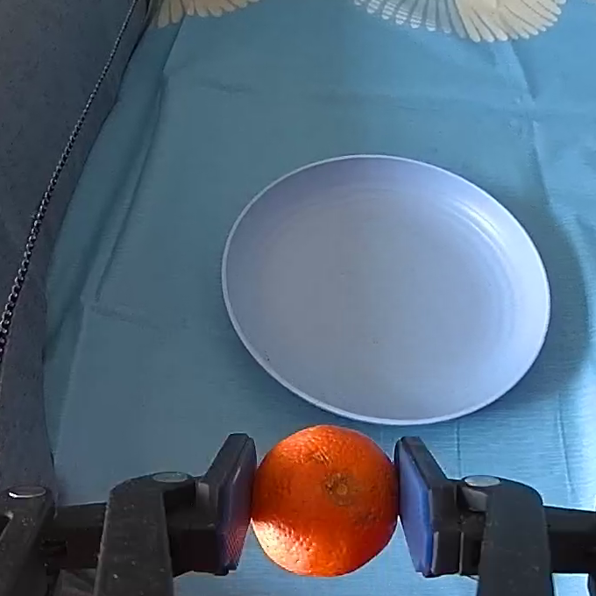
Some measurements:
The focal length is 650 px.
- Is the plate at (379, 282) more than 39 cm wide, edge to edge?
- No
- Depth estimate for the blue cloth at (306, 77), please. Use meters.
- About 0.53 m.
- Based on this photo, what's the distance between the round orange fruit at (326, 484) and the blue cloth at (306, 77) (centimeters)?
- It comes to 46 cm.
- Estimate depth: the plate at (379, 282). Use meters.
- Roughly 0.41 m from the viewpoint.
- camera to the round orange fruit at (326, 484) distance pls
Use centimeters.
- Roughly 13 cm from the viewpoint.
